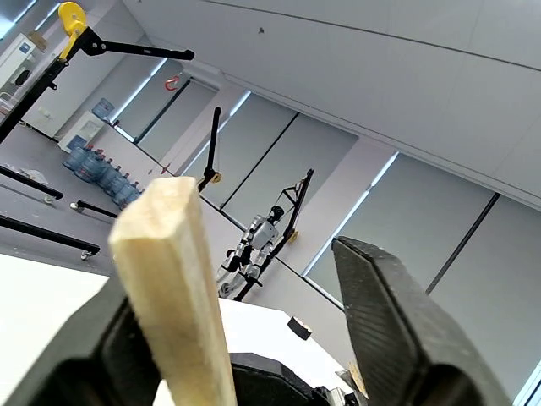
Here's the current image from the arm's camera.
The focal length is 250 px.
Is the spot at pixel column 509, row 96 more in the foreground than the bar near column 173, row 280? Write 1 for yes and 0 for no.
0
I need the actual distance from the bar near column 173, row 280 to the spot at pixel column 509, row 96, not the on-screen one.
Roughly 2.46 metres.
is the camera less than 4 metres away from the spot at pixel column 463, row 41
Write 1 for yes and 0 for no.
1
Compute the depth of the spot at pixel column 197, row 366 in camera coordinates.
Roughly 0.07 metres.
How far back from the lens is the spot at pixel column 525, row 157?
Roughly 1.95 metres.
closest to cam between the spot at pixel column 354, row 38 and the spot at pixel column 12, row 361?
The spot at pixel column 12, row 361.
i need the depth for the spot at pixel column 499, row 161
Roughly 2.12 metres.
